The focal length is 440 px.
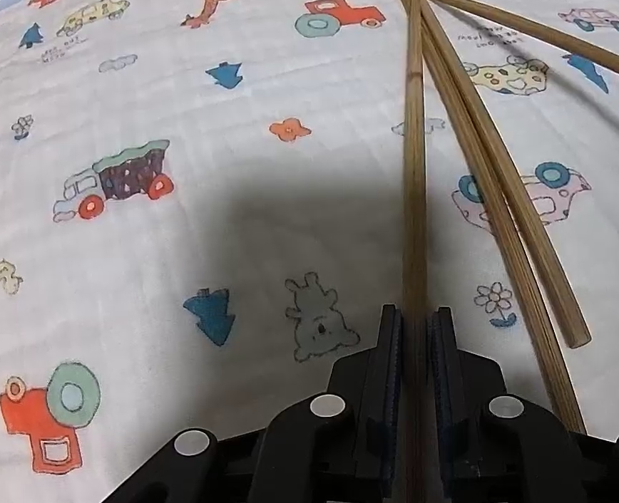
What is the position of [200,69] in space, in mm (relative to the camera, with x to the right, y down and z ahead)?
(-53, -80, 184)

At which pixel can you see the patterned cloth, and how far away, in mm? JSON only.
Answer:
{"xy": [127, 106], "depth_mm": 177}

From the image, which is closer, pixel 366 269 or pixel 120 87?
pixel 366 269

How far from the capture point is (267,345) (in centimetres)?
12.8

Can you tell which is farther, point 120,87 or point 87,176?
point 120,87

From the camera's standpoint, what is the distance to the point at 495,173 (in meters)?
0.148

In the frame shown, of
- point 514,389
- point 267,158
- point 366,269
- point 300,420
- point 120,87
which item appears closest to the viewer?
point 300,420

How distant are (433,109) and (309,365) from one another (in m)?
0.111

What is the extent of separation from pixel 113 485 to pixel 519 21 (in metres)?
0.244

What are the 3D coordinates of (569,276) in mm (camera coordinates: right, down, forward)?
(86, 10, 129)

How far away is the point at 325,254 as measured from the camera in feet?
0.460

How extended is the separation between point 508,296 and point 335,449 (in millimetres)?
83

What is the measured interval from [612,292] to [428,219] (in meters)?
0.071

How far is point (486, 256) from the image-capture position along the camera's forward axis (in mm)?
136

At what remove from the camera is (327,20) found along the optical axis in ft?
0.649

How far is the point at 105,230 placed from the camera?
0.489 feet

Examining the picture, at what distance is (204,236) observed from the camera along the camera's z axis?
0.478ft

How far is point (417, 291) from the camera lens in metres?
0.132
